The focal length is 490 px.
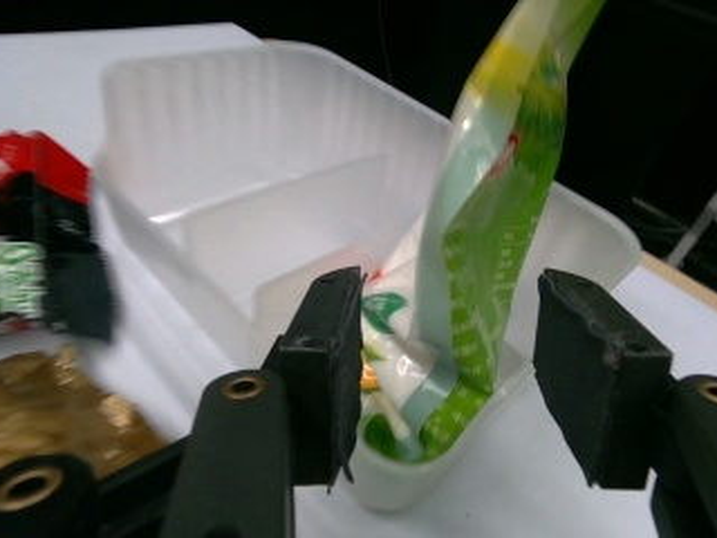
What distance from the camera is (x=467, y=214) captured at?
4.68 inches

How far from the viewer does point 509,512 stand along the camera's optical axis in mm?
197

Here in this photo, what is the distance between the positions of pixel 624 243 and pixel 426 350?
105 mm

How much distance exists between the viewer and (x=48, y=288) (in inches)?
8.50

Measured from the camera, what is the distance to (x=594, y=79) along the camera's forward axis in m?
1.377

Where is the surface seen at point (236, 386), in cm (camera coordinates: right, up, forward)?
(-1.7, -1.6, 7.0)

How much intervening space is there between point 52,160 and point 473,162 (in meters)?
0.270

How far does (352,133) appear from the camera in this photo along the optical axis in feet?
1.010

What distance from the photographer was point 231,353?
222 mm

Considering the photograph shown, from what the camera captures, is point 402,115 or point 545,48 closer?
point 545,48

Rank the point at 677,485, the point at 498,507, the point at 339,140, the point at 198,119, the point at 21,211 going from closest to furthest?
1. the point at 677,485
2. the point at 498,507
3. the point at 21,211
4. the point at 198,119
5. the point at 339,140

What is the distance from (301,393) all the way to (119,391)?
17.5 centimetres

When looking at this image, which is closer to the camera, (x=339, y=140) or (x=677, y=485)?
(x=677, y=485)

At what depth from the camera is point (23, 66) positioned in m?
0.421

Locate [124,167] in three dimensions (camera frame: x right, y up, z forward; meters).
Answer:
(-0.121, 0.053, 0.265)

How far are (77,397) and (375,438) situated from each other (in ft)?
0.356

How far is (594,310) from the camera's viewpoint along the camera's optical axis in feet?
0.253
